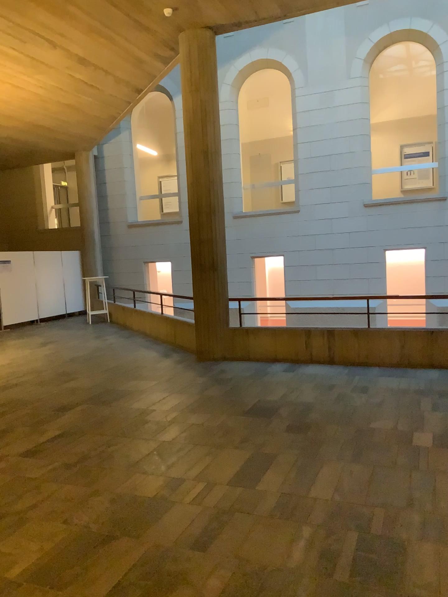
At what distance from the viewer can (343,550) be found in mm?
2559

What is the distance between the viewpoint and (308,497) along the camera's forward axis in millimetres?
3133

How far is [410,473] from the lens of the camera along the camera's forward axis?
3.36 m

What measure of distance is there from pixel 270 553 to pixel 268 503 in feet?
1.69

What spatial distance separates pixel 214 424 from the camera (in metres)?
4.53

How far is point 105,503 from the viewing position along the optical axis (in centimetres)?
318

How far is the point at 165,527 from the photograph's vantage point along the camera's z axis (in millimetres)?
2867

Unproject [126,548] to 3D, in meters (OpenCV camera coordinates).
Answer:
(-0.52, 1.38, 2.67)

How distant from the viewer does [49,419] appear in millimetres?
4777

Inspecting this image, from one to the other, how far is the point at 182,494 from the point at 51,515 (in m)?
0.82

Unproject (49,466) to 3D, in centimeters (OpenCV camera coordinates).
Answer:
(-133, 133, 378)

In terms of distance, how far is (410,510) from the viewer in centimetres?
291

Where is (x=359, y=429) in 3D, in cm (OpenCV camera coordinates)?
(115, 116, 418)

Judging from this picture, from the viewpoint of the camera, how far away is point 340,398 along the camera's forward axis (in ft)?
16.4
